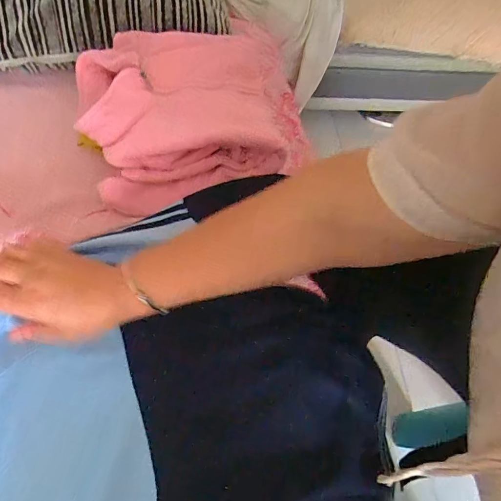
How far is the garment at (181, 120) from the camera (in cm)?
55.5
